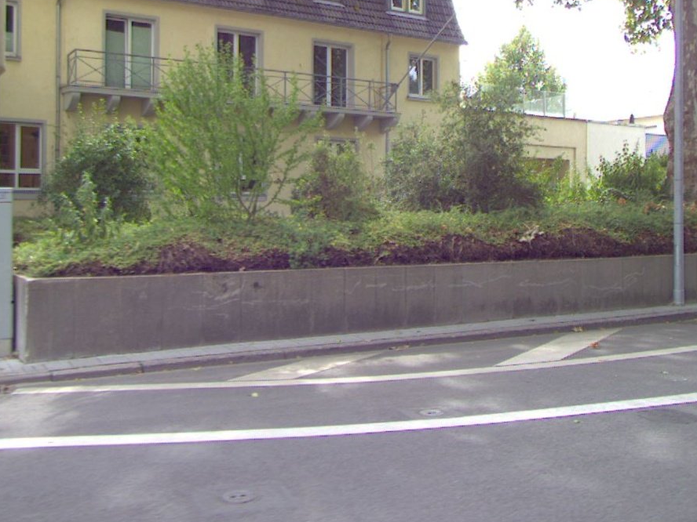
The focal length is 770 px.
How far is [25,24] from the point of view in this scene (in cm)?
2100

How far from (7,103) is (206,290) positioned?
580 inches

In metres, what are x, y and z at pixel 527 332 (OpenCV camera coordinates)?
(2.45, 0.93, 10.83)

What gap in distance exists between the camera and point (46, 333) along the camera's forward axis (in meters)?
8.22

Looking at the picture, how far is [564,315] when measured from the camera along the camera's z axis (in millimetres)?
11762

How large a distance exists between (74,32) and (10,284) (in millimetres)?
15177

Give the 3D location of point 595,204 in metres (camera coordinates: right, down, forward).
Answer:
(4.54, -1.02, 14.40)

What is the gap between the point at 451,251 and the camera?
11.6m

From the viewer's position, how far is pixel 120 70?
74.5 feet

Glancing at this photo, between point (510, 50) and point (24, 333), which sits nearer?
point (24, 333)

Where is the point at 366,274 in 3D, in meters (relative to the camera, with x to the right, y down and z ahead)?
(0.24, 0.17, 10.37)

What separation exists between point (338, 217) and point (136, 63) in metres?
14.0

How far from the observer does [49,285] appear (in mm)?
8208

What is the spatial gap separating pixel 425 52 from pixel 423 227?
744 inches

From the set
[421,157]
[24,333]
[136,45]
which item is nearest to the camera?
[24,333]

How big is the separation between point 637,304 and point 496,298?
2.84 m

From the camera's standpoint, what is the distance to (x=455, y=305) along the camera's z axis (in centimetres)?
1123

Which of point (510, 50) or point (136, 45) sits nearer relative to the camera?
point (136, 45)

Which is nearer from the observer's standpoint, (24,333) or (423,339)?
(24,333)

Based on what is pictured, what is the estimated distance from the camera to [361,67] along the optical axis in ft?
88.9

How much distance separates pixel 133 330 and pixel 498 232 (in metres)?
5.98

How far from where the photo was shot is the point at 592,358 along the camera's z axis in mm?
8634

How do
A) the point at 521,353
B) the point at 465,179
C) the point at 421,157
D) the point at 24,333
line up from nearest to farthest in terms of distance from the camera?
the point at 24,333, the point at 521,353, the point at 465,179, the point at 421,157
